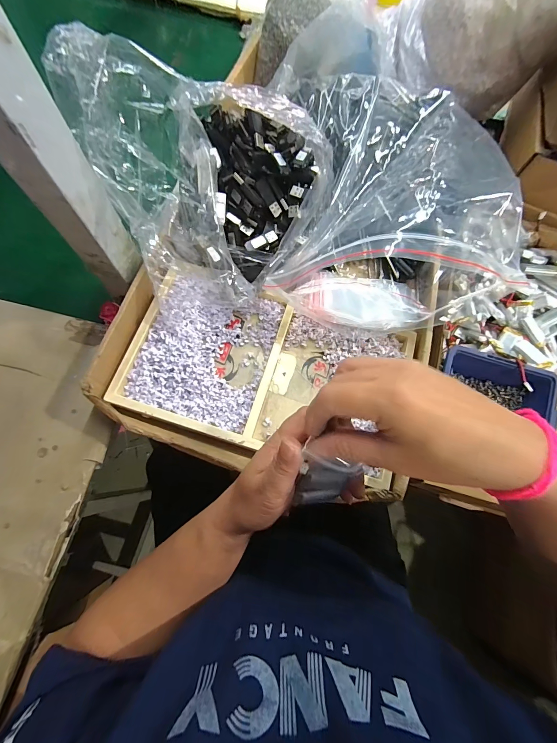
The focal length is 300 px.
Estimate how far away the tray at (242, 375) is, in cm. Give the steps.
Opposite edges: (160, 298), (408, 356)
Physical size ≈ 30.5 cm
Size in pixels = √((408 - 160)² + (356 - 298)²) = 255 px
Distance from the camera = focal length × physical size / size in pixels = 300 × 30.5 / 255 = 35.9 cm
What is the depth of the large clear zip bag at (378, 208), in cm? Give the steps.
Opposite edges: (263, 280), (527, 280)
Physical size ≈ 33.7 cm
Size in pixels = 527 - 263 = 264 px
Distance from the camera = focal length × physical size / size in pixels = 300 × 33.7 / 264 = 38.3 cm
